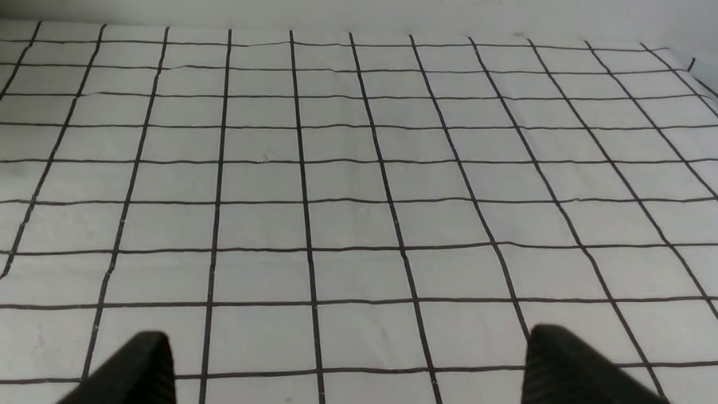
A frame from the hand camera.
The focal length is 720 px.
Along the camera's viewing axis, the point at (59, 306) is 323 millimeters out.
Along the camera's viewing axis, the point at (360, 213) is 397 millimeters out.
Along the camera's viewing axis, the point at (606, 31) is 608 millimeters out.
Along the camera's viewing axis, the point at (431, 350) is 322 millimeters out.
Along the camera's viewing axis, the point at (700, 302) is 364 millimeters out.
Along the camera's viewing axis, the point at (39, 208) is 376 millimeters out.
